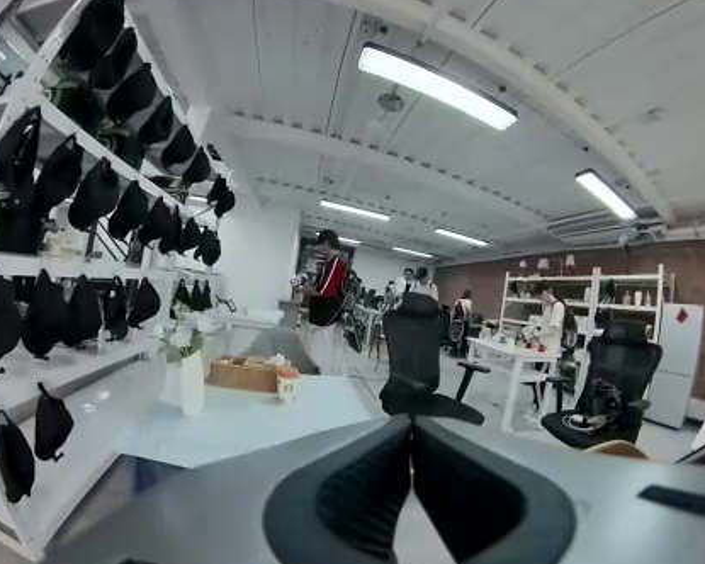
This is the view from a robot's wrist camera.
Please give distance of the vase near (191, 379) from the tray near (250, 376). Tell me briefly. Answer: Close to 0.30 m.
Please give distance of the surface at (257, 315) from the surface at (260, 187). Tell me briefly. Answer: Close to 3.67 m.
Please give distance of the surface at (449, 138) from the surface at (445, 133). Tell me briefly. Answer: Close to 0.10 m.
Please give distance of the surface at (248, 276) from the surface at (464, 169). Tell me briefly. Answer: Close to 4.97 m.
